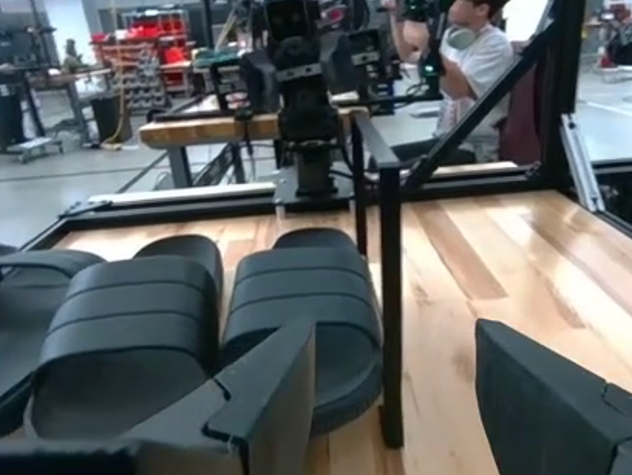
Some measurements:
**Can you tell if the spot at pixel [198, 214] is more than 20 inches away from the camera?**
yes

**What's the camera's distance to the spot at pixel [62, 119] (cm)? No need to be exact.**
about 589 centimeters

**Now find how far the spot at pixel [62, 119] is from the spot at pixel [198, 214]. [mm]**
about 5888 millimeters

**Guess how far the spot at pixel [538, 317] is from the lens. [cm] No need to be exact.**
about 43 centimeters

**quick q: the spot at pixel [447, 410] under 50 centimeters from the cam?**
yes

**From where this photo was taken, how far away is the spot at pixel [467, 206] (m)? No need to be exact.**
about 0.73 meters

